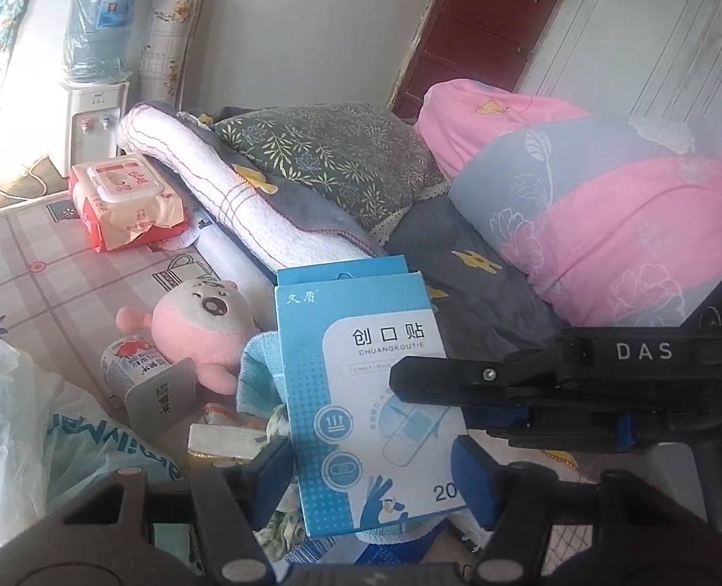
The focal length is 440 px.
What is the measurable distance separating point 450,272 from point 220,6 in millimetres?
1811

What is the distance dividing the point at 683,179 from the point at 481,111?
0.39m

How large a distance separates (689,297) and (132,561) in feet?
1.75

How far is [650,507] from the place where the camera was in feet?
0.22

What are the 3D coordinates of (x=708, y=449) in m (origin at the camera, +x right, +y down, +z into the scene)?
(0.152, 0.063, 0.134)

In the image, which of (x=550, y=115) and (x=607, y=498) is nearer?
(x=607, y=498)

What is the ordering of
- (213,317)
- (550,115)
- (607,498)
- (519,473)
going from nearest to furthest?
(607,498), (519,473), (213,317), (550,115)

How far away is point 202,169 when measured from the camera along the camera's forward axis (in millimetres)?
479

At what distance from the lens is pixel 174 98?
162.1 cm

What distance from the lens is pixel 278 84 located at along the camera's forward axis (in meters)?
2.15

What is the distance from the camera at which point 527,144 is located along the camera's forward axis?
56.3cm

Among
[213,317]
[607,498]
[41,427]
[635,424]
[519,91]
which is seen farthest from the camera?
[519,91]

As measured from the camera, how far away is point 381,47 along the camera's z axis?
2484 mm

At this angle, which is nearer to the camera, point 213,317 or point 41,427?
point 41,427

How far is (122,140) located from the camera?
0.56 m

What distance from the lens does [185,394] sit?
1.014 ft

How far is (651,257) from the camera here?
1.417 ft

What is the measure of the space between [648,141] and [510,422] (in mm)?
482

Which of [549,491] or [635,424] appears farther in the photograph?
[635,424]

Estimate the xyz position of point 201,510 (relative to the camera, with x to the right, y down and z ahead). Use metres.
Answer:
(-0.032, 0.042, 0.074)

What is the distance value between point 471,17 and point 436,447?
293.2 centimetres

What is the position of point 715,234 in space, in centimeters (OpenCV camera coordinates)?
(42.0, -8.5, 38.9)

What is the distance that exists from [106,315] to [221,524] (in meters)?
0.38
